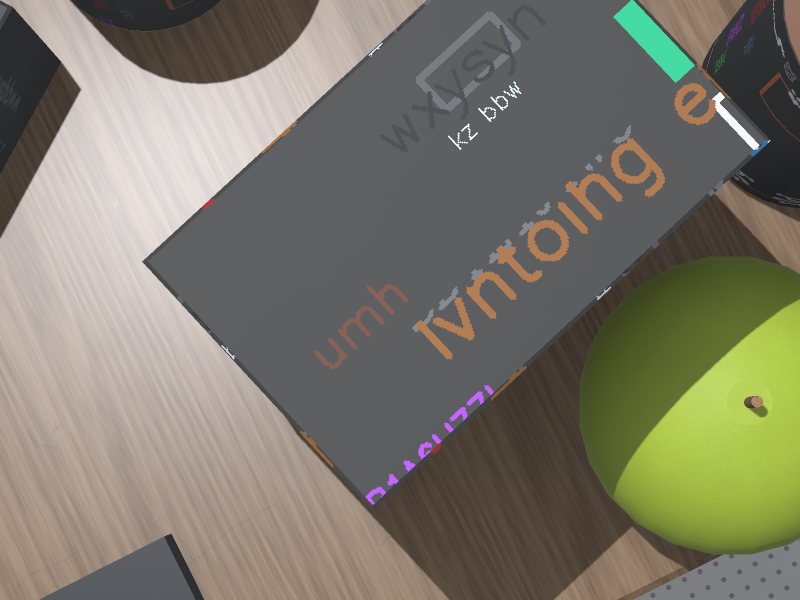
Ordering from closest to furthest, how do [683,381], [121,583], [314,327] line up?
[314,327], [683,381], [121,583]

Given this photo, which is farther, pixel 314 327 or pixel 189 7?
pixel 189 7

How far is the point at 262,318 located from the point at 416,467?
38mm

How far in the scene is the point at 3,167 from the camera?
54.9 centimetres

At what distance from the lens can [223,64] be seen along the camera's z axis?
55.2cm

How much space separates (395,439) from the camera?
15.33 inches

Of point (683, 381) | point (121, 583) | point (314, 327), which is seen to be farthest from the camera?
point (121, 583)

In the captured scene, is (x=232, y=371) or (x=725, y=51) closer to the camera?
(x=725, y=51)

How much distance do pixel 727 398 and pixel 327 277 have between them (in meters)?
0.127

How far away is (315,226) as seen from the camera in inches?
15.43

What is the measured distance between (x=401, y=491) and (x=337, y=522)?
0.018 meters

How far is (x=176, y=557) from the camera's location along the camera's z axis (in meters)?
0.530

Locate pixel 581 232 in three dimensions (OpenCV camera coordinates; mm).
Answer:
(32, -12, 392)

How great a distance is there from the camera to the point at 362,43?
552 mm

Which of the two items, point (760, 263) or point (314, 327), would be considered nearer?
point (314, 327)

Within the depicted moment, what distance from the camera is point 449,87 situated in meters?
0.393

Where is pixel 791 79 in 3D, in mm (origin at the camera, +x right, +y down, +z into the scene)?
(77, -43, 433)

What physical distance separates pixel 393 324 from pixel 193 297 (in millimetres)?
36

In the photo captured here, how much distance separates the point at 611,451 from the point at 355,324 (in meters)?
0.124

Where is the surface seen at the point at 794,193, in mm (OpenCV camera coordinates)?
(93, -25, 520)

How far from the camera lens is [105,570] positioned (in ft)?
1.726

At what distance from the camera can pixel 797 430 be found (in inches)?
19.02

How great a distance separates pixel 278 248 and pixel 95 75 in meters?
0.175
